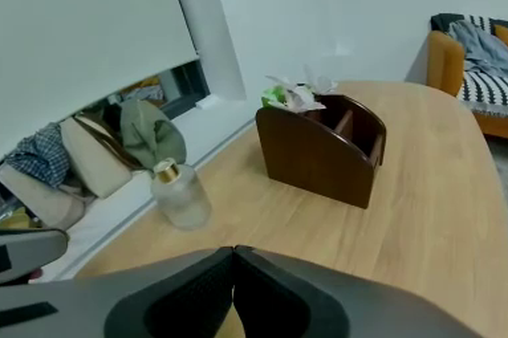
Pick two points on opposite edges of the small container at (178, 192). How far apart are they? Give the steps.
Actual span ≈ 6.5 cm
Edges: (158, 205), (201, 184)
Apparent span = √((201 - 158)² + (205 - 184)²) = 48 px
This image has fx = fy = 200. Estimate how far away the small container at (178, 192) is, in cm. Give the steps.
Distance = focal length · actual span / apparent span = 200 · 6.5 / 48 = 27.1 cm
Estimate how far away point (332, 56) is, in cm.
144.5
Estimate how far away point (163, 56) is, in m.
0.78
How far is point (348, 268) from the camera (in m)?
0.17
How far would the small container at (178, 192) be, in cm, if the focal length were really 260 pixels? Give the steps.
Distance = focal length · actual span / apparent span = 260 · 6.5 / 48 = 35.2 cm
